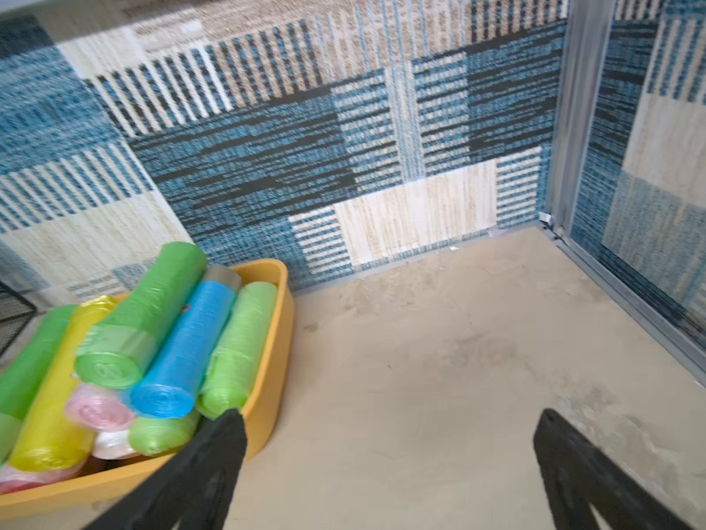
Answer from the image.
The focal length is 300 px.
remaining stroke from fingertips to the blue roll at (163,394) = 11.1cm.
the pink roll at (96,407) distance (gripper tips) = 28.8cm.
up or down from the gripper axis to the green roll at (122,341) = Down.
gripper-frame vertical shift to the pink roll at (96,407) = 11.9cm down.
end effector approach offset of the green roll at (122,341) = 11.8cm.
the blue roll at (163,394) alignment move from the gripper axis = 18.9cm to the left / 11.4cm down.
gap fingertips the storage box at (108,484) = 31.5cm.
